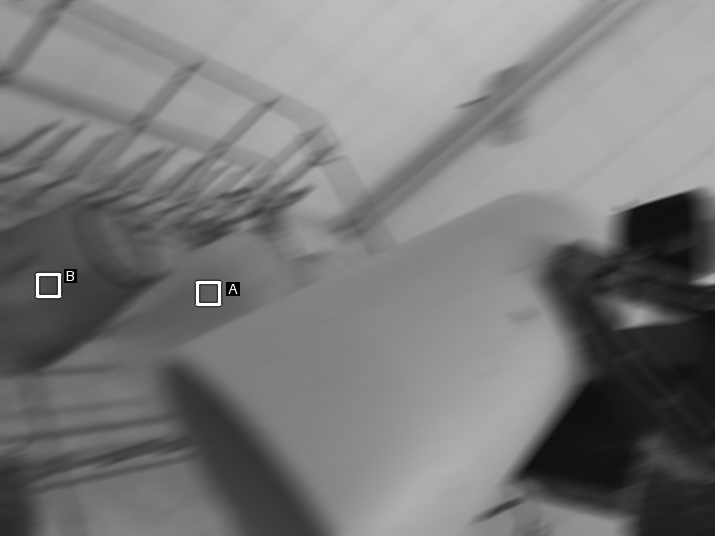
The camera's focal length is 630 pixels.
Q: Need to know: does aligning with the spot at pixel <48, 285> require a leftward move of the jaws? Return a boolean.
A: True
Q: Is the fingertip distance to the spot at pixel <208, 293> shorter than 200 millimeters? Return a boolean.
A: False
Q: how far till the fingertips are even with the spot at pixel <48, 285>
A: 185 millimeters
